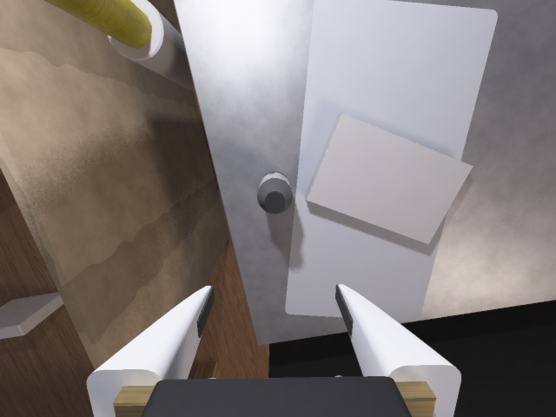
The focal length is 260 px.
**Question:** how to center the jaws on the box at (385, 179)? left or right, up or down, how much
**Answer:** Getting the TCP in line with the box at (385, 179) takes 19.5 centimeters to the right and 0.7 centimeters up.

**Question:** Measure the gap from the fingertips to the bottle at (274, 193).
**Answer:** The straight-line distance between the gripper tips and the bottle at (274, 193) is 24.6 centimeters.

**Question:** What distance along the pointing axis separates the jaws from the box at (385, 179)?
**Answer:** Depth-wise, along the approach, the box at (385, 179) lies in front of the fingers by 33.7 centimeters.

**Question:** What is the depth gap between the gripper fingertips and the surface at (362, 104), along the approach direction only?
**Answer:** The gripper's remaining advance to be level with the surface at (362, 104) is 36.9 centimeters.

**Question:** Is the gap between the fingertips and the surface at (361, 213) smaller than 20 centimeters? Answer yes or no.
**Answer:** no

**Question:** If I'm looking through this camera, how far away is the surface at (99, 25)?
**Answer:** The surface at (99, 25) is at a depth of 32.1 centimeters.

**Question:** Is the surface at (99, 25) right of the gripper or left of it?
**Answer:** The surface at (99, 25) lies to the gripper's left.

